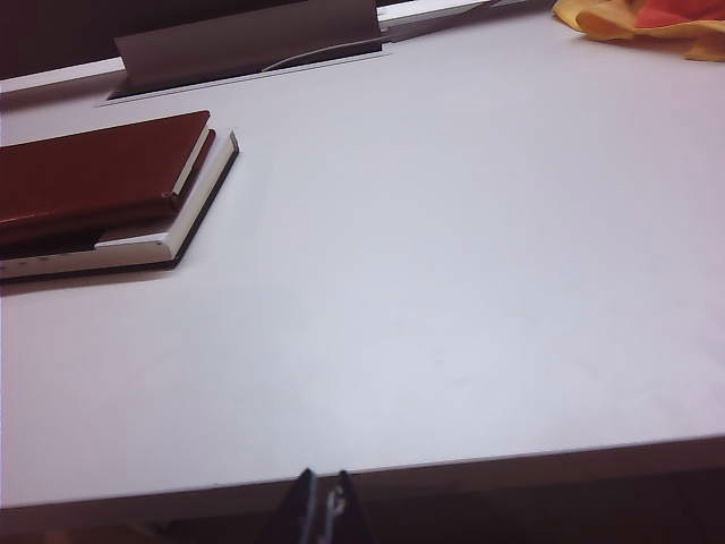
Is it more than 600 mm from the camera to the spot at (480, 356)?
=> nope
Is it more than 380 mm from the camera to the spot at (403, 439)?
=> nope
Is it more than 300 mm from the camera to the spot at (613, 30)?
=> yep
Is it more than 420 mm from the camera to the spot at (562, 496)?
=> nope
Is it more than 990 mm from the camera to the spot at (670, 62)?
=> nope
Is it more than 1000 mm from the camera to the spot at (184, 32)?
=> nope
